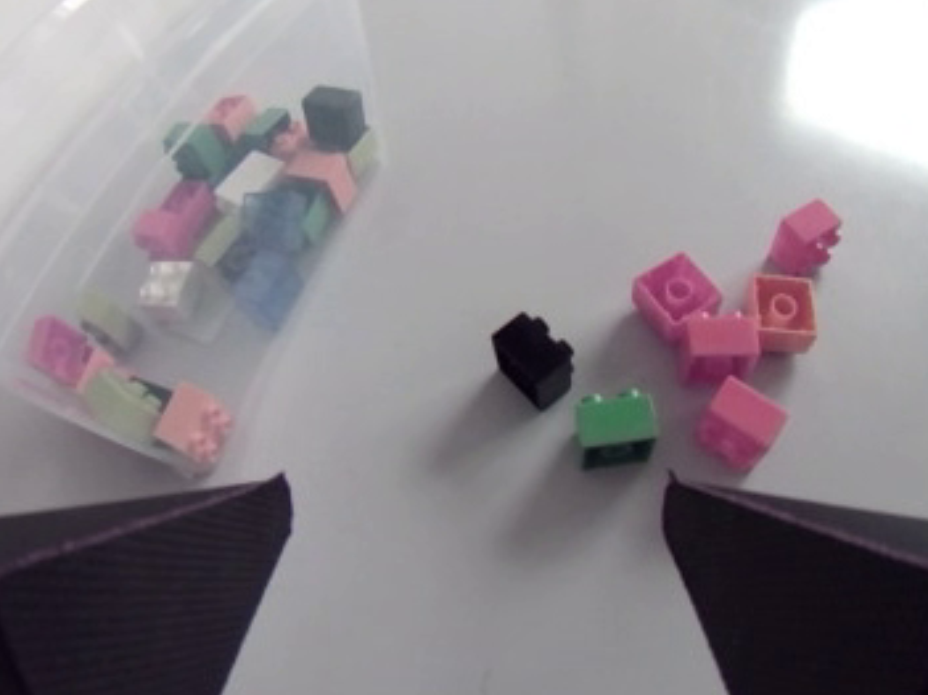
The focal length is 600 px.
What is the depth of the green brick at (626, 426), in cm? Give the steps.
True span: about 3.2 cm
Endpoints: (577, 433), (655, 422)
Apparent span = sqrt((655 - 577)^2 + (433 - 422)^2) = 79 px
Distance from the camera = focal length * true span / apparent span = 600 * 3.2 / 79 = 24.3 cm
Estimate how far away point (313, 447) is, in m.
0.28
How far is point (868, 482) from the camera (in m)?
0.23
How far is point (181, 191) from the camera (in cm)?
20.3
